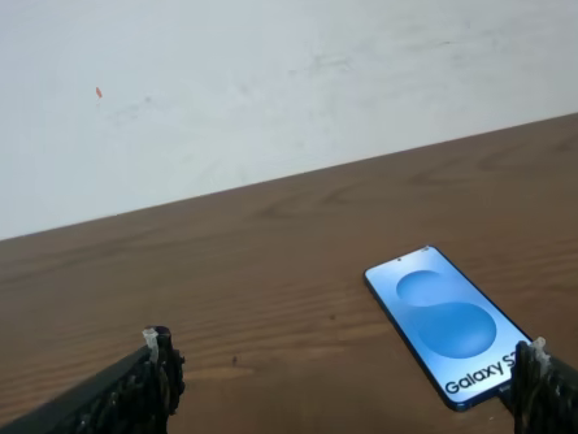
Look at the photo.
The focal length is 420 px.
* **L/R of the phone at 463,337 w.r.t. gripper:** right
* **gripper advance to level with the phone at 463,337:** 161 millimetres
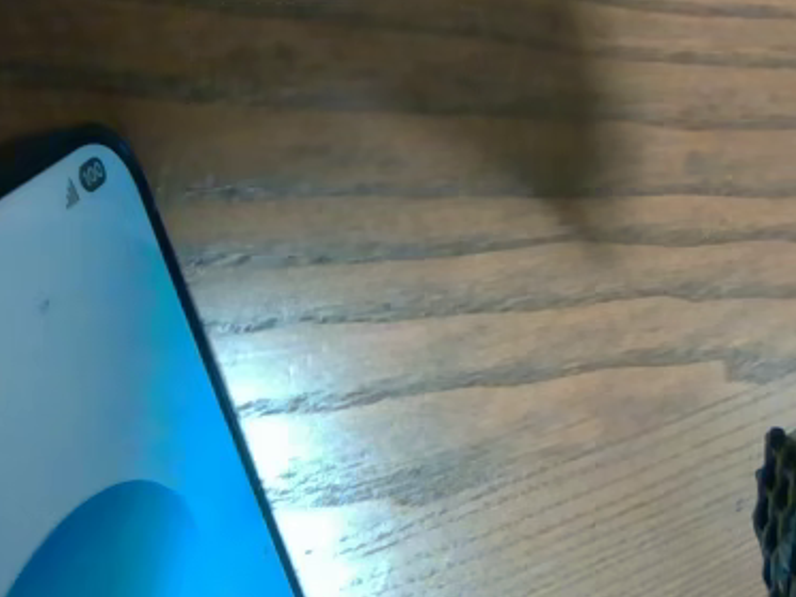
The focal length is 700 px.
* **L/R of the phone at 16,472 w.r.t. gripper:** left
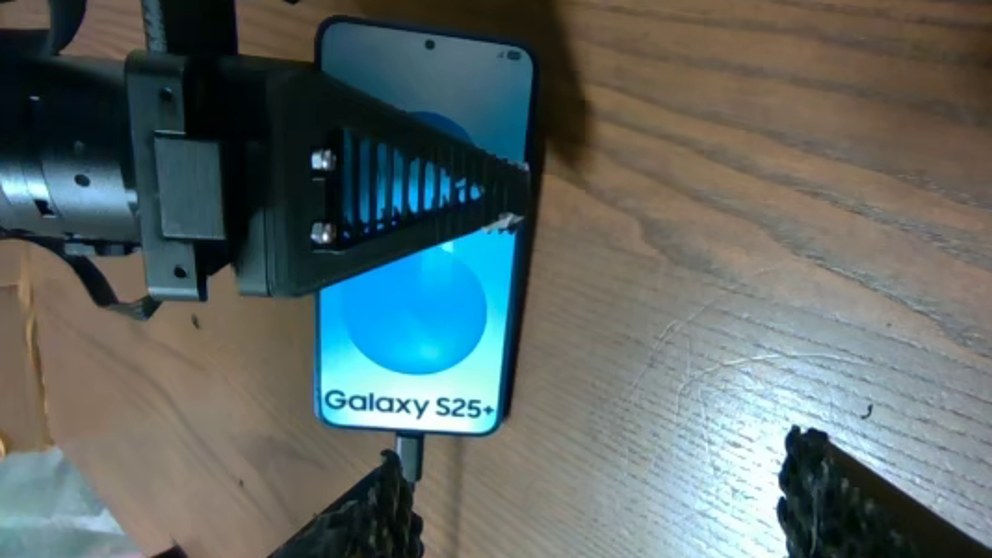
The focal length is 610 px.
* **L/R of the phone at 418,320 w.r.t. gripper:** left
